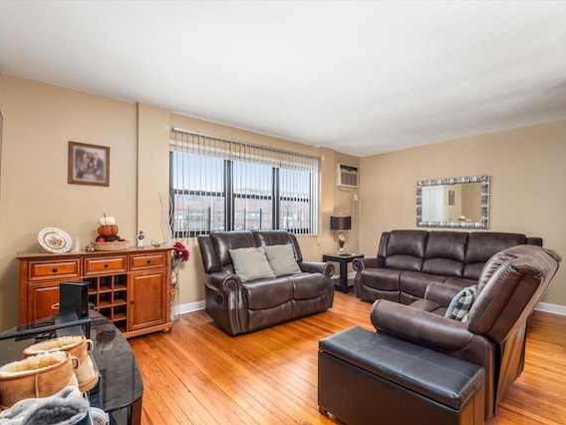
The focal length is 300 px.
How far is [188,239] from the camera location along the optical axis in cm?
396

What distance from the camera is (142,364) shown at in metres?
2.55

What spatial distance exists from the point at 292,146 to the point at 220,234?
6.79 ft

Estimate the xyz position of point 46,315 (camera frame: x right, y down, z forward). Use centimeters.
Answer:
(-197, 86, 260)

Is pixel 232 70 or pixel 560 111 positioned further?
pixel 560 111

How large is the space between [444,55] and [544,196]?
2.82 metres

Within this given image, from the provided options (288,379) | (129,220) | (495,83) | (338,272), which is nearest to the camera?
(288,379)

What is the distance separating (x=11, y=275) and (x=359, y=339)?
10.2ft

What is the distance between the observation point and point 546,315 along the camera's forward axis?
3.68 metres

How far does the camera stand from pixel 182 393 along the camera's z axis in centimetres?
215

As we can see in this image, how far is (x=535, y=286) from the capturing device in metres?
1.46

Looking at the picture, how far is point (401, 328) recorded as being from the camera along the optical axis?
182 centimetres

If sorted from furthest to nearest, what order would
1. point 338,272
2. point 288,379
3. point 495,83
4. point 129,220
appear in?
1. point 338,272
2. point 129,220
3. point 495,83
4. point 288,379

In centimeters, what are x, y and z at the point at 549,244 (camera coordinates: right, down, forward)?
(347, 42, 381)

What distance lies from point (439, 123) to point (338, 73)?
207 centimetres

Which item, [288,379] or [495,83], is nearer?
[288,379]

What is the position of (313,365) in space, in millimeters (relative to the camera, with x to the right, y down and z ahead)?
(260, 1290, 2544)

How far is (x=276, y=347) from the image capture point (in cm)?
289

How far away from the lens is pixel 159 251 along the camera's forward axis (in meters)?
3.20

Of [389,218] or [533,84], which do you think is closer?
[533,84]

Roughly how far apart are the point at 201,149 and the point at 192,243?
4.08ft

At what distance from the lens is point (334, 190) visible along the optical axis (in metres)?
5.68

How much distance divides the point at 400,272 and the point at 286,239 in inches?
64.3
